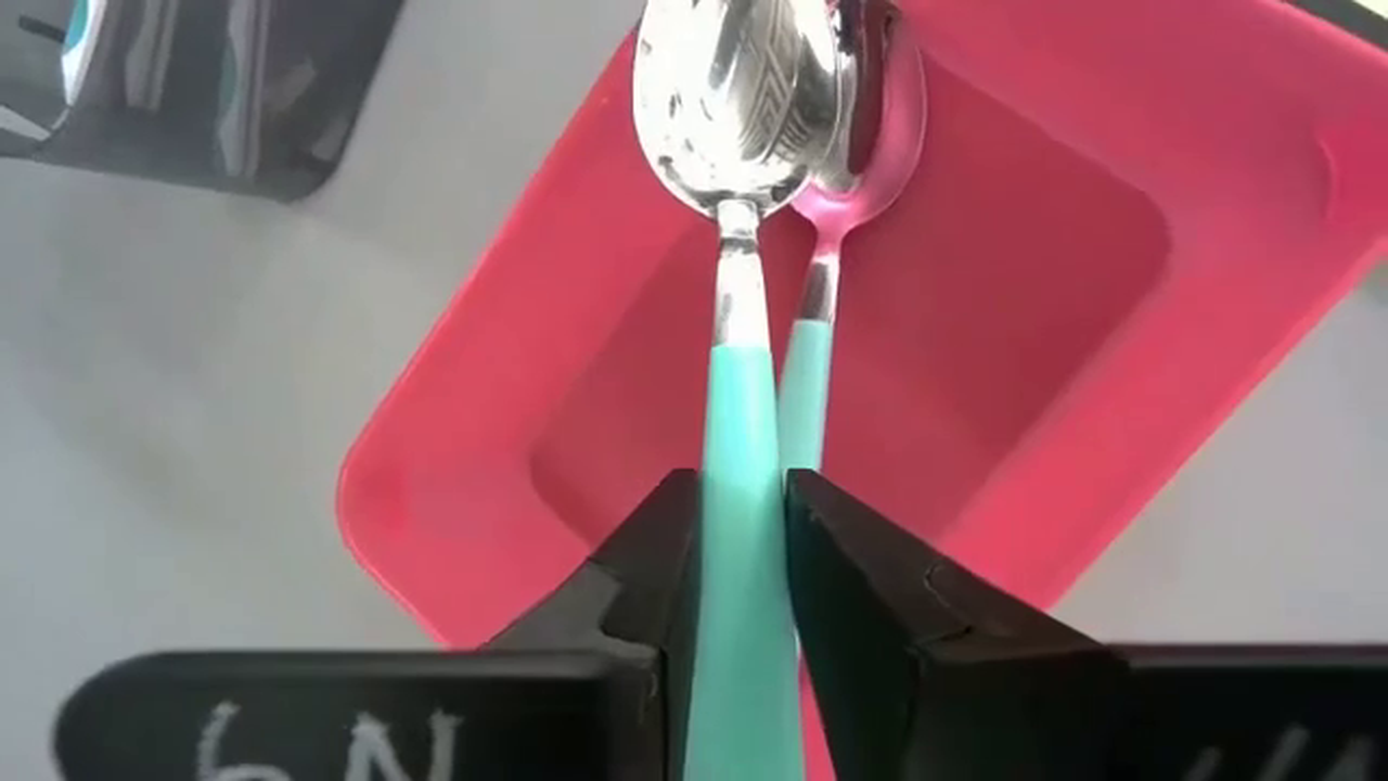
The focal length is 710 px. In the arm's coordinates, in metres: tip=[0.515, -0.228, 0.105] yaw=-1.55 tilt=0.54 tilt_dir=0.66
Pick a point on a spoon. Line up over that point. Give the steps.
Spoon: pixel (734, 79)
Where the gripper would land: (758, 502)
Offset right in the image ≈ -0.003 m
Offset up in the image ≈ 0.067 m
Image right, in the arm's axes = (cos(yaw), sin(yaw)) = (cos(-1.55), sin(-1.55)) = (0.021, -1.000)
Image up, in the arm's axes = (-sin(yaw), cos(yaw)) = (1.000, 0.021)
Move = offset right · image right + offset up · image up = -0.003 · (0.021, -1.000) + 0.067 · (1.000, 0.021) = (0.067, 0.004) m
New position = tip + move = (0.515, -0.228) + (0.067, 0.004) = (0.582, -0.224) m
Distance to move = √(0.067² + 0.004²) = 0.067 m
Lined up already (within 0.02 m)? 0.067 ≥ 0.02, so no
